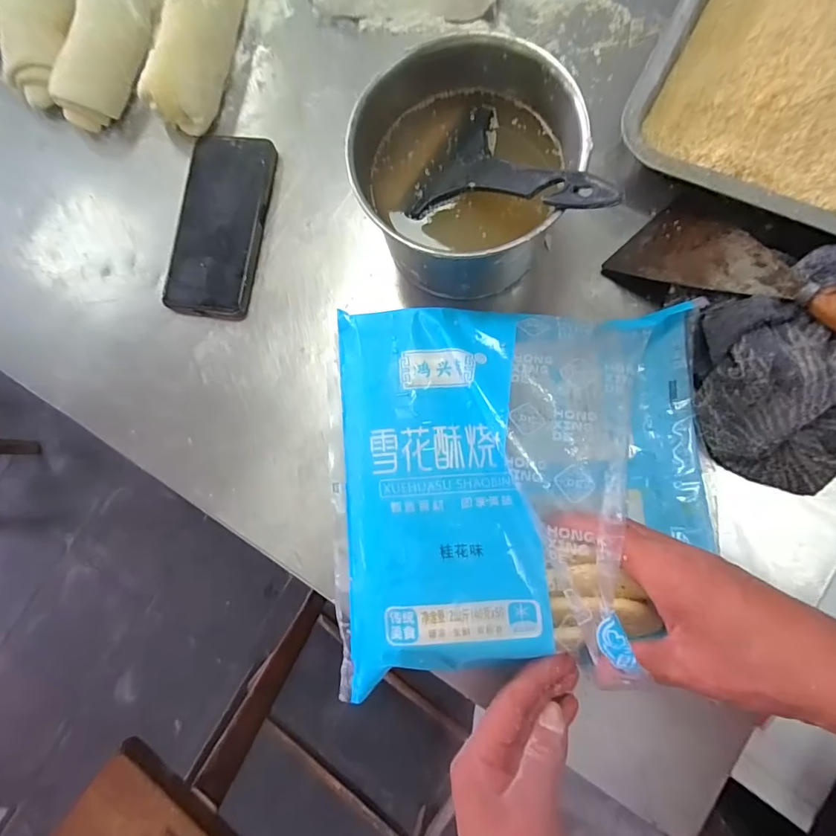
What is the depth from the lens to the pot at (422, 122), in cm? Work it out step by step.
Edge pixels: (467, 34), (467, 301)
Real size parallel to the image plane ≈ 20.6 cm
Size in pixels = 301 - 34 = 267 px
Focal length ≈ 450 px
Distance from the camera = focal length · real size / size in pixels = 450 · 20.6 / 267 = 34.7 cm
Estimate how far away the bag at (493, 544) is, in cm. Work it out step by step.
Edge pixels: (361, 313), (358, 702)
Real size parallel to the image plane ≈ 27.8 cm
Size in pixels = √((361 - 358)² + (702 - 313)²) = 389 px
Distance from the camera = focal length · real size / size in pixels = 450 · 27.8 / 389 = 32.2 cm
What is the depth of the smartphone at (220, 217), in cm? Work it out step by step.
Edge pixels: (239, 137), (202, 317)
Real size parallel to the image plane ≈ 16.8 cm
Size in pixels = √((239 - 202)² + (317 - 137)²) = 184 px
Distance from the camera = focal length · real size / size in pixels = 450 · 16.8 / 184 = 41.1 cm
